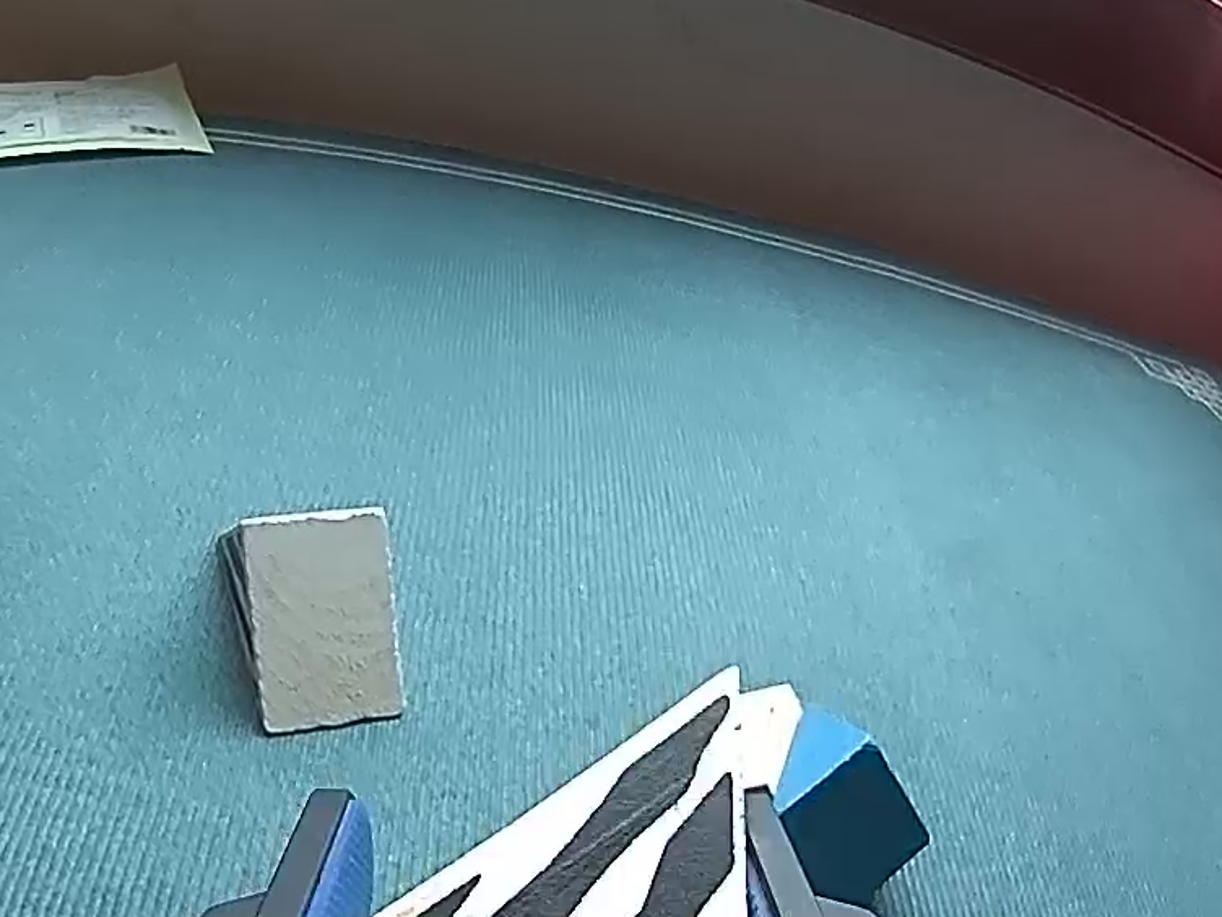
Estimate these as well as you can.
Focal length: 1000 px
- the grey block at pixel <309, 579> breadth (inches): 1.2
